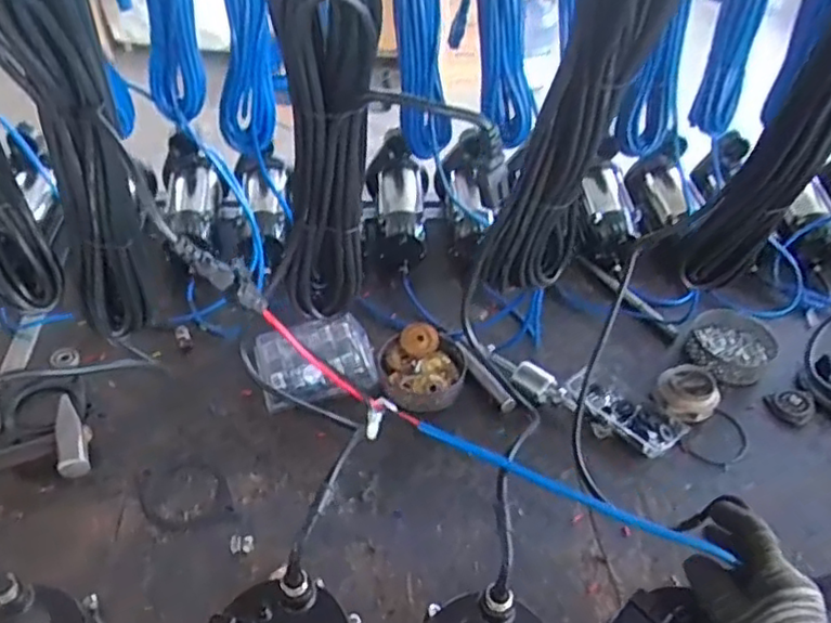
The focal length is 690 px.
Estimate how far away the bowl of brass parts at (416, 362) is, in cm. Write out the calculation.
Edges: (422, 322), (422, 415)
Real size: about 14.3 cm
Size in pixels = 415 - 322 = 93 px
Distance from the camera = focal length * real size / size in pixels = 690 * 14.3 / 93 = 106.1 cm
